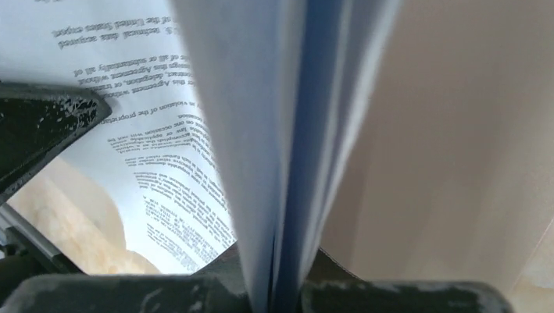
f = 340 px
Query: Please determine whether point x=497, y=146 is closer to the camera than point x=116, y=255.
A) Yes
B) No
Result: A
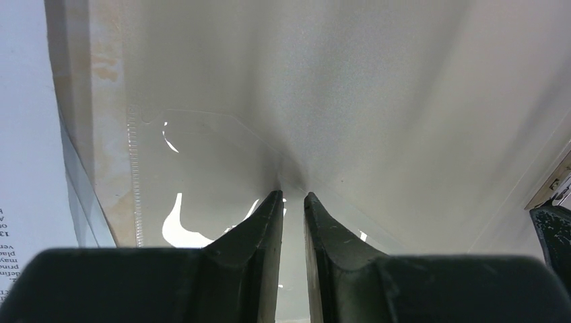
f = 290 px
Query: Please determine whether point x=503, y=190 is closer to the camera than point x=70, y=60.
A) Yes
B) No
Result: B
